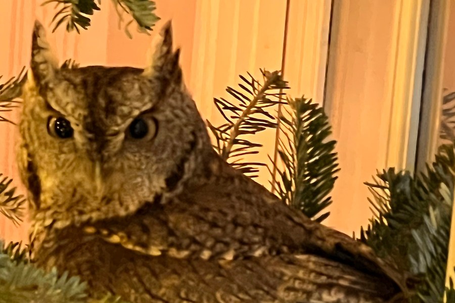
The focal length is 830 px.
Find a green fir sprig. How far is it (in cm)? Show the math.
Pixel: (306, 158)
Edge pixels: (303, 97), (310, 217)
Apparent size = sqrt((310 - 303)**2 + (217 - 97)**2) = 120 px
Actual size ~ 5.4 cm
Depth = focal length * actual size / apparent size = 830 * 5.4 / 120 = 37.4 cm
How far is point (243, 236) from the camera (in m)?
0.32
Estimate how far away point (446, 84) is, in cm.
47.3
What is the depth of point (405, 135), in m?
0.49
